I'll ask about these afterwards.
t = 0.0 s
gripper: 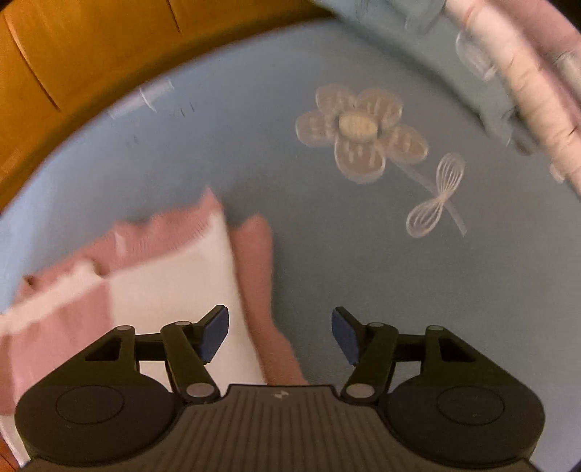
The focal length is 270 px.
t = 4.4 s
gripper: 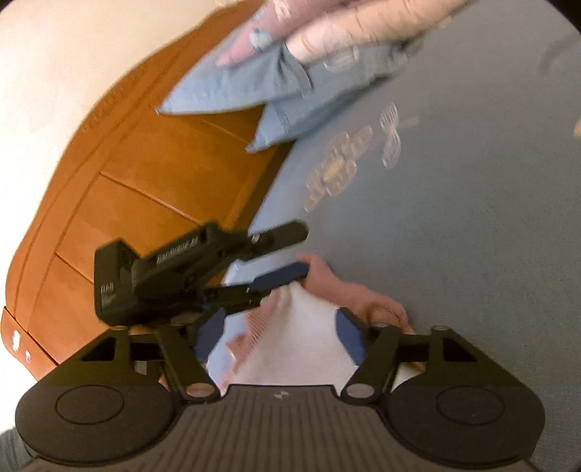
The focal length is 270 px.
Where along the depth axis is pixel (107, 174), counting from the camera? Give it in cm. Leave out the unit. 60.5
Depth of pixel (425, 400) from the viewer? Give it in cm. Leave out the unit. 4.9
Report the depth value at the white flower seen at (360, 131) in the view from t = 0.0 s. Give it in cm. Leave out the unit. 30.9
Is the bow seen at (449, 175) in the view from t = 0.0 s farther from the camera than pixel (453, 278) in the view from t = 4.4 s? Yes.
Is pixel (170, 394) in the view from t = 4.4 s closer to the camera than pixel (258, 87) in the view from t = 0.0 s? Yes.
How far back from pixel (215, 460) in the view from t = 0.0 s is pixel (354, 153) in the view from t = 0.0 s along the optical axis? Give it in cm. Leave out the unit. 26.0
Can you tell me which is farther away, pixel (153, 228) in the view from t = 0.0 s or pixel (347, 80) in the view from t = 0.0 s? pixel (347, 80) in the view from t = 0.0 s
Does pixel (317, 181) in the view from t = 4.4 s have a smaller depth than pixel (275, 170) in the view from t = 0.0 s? No.
